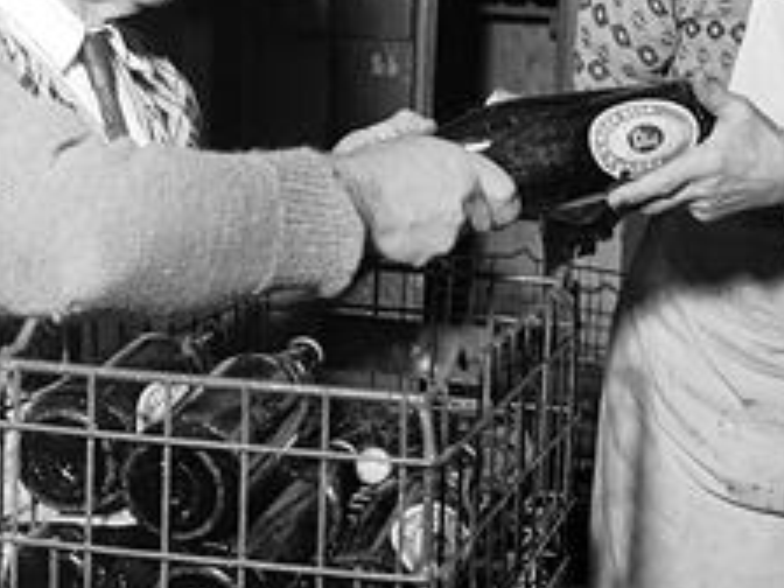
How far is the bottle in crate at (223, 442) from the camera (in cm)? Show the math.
Endpoints: (303, 338), (156, 536)
Physical size: about 16.0 cm
Size in pixels = sqrt((303 - 156)^2 + (536 - 338)^2) = 247 px
Focal length: about 2110 px
Distance = focal length * physical size / size in pixels = 2110 * 16.0 / 247 = 136.7 cm
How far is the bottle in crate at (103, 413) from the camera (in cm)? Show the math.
Endpoints: (158, 332), (50, 510)
Physical size: about 13.9 cm
Size in pixels = sqrt((158 - 50)^2 + (510 - 332)^2) = 208 px
Distance = focal length * physical size / size in pixels = 2110 * 13.9 / 208 = 141.0 cm
